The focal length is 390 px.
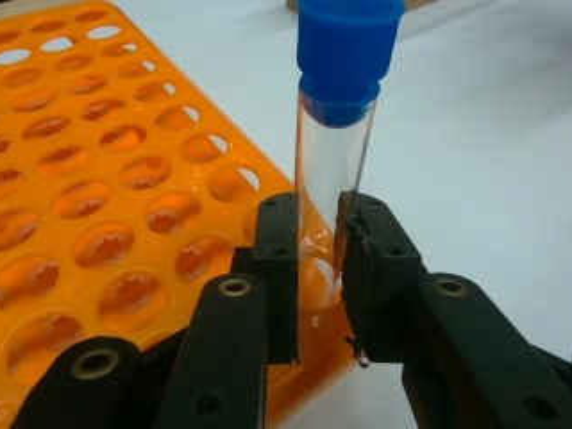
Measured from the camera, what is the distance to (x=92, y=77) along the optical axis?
0.175 m

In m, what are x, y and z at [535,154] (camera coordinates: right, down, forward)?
(0.139, -0.033, 0.217)

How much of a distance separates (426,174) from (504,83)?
11.5 centimetres

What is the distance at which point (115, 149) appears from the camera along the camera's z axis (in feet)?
0.475

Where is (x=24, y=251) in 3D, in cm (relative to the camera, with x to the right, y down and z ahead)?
(-7.7, 1.1, 11.3)

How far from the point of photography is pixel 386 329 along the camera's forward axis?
3.03 inches

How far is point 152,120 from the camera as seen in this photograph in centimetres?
15.3

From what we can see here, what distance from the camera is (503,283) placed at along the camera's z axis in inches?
6.47

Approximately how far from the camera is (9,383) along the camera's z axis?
8.9 centimetres

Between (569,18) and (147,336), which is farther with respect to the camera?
(569,18)

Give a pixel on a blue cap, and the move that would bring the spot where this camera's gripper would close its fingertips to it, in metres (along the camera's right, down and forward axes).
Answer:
(347, 47), offset (0.000, -0.030, -0.062)

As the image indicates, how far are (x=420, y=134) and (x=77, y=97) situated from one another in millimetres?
179

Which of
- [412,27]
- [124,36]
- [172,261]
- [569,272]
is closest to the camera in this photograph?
[172,261]

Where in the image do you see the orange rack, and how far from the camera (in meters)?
[65, 179], 0.132 meters

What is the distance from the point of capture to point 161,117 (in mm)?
157

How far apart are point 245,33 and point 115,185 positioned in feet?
0.723

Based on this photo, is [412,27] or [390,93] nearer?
[390,93]

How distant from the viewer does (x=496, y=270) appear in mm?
169

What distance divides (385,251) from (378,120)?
6.91 inches
